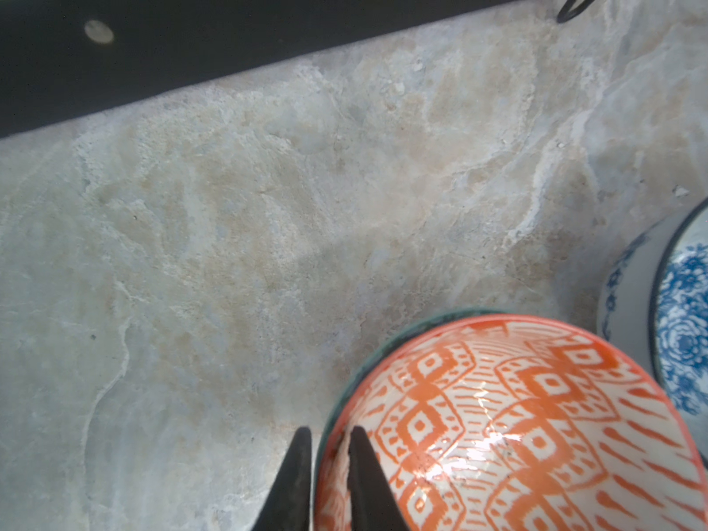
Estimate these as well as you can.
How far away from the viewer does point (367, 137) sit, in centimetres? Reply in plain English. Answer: It's roughly 16.8 centimeters from the lens.
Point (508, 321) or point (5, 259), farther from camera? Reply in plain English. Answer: It would be point (5, 259).
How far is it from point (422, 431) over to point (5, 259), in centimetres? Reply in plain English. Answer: roughly 22.2 centimeters
